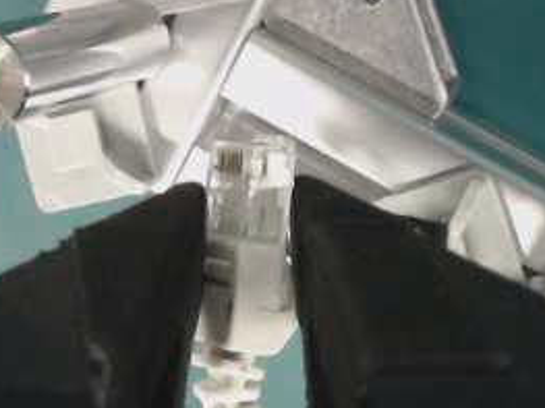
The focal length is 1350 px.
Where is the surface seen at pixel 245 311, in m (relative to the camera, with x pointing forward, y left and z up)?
(0.160, 0.003, -0.013)

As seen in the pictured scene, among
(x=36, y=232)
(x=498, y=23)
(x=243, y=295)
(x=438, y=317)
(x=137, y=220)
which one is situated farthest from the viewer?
(x=36, y=232)

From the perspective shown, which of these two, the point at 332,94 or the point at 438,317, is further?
the point at 332,94

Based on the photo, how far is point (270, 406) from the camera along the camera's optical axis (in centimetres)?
23.7

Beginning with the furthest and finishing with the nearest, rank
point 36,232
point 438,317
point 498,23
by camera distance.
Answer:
point 36,232, point 498,23, point 438,317

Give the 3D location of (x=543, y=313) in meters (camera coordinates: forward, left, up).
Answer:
(0.101, -0.020, -0.008)

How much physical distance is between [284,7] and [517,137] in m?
0.047

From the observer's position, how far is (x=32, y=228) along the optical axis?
0.243m

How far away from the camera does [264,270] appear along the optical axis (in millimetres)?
159

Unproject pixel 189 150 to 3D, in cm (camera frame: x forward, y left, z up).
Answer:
(19.9, 1.2, 0.8)

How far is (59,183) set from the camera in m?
0.199

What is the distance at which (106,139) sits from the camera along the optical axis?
0.197 m

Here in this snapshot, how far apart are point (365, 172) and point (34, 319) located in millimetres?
104

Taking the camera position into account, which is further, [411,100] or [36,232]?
[36,232]

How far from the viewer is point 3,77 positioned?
14.7cm

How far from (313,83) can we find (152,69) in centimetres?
2.3

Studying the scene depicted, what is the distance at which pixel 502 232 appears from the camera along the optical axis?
0.613ft

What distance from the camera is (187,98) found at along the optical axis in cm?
19.7

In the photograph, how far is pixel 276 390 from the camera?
23.7cm

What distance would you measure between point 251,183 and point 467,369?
0.071m

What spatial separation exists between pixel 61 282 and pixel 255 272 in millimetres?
55

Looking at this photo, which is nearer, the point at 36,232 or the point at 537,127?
the point at 537,127
